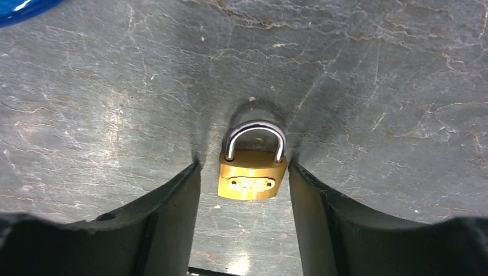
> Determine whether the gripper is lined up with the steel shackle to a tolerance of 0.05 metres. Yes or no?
yes
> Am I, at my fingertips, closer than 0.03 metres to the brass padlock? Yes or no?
yes
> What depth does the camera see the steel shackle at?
0.122 metres
